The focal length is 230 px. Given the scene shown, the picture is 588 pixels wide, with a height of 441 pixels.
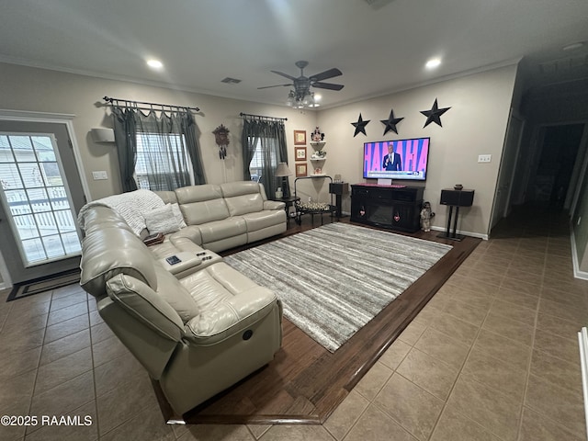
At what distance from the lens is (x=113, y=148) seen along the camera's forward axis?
3.29m

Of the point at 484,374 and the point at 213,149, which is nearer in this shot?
the point at 484,374

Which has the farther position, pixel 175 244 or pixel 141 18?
pixel 175 244

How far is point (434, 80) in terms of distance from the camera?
3777mm

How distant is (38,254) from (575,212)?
884cm

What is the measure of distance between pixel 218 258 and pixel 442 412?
2.03 meters

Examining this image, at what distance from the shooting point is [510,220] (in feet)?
15.4

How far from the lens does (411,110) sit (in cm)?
416

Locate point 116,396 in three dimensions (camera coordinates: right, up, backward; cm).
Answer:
(-113, -112, -144)

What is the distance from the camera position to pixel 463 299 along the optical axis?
225cm

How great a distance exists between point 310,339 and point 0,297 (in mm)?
3533

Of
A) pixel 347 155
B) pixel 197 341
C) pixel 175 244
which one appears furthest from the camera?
pixel 347 155

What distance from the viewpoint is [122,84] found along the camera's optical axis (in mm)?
3266

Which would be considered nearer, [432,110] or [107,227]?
[107,227]

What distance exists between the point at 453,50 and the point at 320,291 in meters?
3.30

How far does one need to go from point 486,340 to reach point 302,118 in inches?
206

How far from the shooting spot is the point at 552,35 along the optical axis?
2381 mm

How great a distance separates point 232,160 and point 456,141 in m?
4.00

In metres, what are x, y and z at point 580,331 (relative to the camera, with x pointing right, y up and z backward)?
(2.25, -0.87, -1.78)

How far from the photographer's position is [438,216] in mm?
4215

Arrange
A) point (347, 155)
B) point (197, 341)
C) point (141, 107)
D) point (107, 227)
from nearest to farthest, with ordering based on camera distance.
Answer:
point (197, 341) < point (107, 227) < point (141, 107) < point (347, 155)

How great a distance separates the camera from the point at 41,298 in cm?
254

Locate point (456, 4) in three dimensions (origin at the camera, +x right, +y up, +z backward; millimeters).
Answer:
(1344, 1793, -1876)
